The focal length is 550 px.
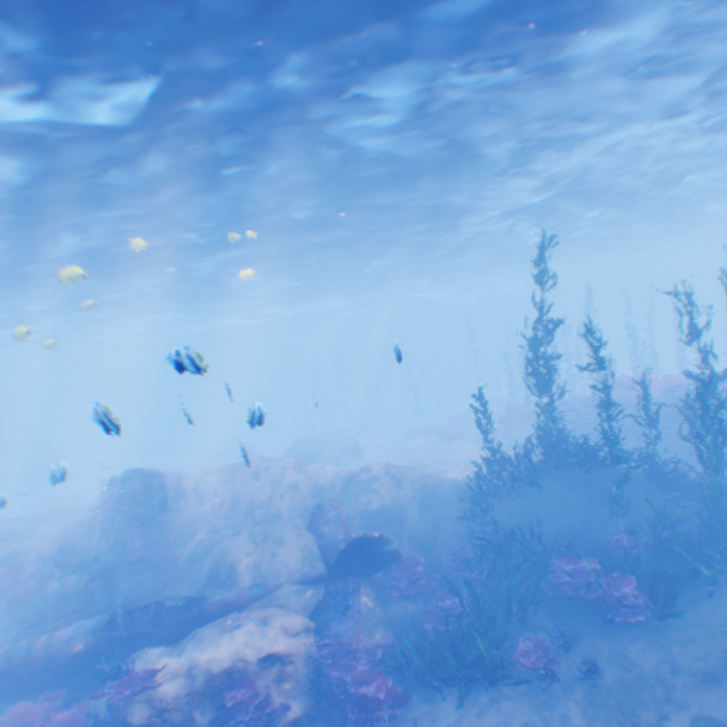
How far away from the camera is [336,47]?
1240 centimetres

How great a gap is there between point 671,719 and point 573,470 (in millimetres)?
7033

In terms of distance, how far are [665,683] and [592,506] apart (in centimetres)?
512

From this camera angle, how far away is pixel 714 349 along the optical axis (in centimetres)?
6757

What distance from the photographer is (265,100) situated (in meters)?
14.3

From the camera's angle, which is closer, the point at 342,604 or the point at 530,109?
the point at 342,604

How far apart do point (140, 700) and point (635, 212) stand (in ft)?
120

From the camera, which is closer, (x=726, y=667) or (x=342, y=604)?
(x=726, y=667)

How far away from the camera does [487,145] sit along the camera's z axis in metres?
19.3

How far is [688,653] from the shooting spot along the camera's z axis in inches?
369

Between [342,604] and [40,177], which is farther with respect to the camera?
[40,177]

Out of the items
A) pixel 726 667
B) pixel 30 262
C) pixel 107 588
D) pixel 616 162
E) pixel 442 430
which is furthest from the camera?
pixel 442 430

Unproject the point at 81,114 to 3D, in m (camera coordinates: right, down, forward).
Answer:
(-6.15, -5.44, 13.90)

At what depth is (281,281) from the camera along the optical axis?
40.2 meters

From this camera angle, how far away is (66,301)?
117ft

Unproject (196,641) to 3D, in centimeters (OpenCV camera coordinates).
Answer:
(-363, 625, 1218)

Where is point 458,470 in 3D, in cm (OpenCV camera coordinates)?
(425, 475, 2337)

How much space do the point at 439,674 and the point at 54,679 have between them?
31.6ft

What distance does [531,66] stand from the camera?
1418 centimetres

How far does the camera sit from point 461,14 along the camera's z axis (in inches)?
462

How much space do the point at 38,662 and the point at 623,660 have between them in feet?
45.1

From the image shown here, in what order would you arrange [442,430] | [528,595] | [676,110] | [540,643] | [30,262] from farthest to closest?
[442,430]
[30,262]
[676,110]
[528,595]
[540,643]

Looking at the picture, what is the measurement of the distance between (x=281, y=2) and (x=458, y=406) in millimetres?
47563
